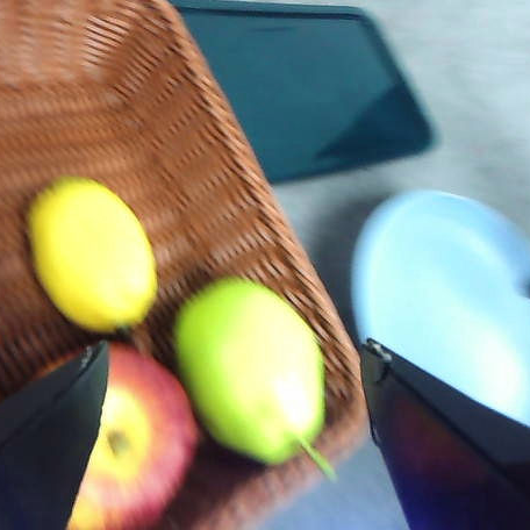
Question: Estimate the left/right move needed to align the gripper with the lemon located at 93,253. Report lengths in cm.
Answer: 6.6 to the left

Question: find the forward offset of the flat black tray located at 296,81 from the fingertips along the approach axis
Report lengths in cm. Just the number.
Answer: 34.7

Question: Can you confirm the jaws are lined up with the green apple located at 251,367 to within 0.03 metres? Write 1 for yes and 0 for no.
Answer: 0

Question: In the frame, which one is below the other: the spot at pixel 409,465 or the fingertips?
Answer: the spot at pixel 409,465

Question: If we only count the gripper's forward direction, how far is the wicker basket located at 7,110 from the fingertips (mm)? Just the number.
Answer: 203

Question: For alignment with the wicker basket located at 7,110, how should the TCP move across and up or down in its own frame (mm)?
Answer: 133 to the left / 41 up

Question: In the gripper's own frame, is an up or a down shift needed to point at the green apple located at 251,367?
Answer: down

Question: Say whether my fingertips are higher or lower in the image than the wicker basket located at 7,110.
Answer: lower

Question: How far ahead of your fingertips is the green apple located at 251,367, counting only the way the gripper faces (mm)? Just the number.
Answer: 90

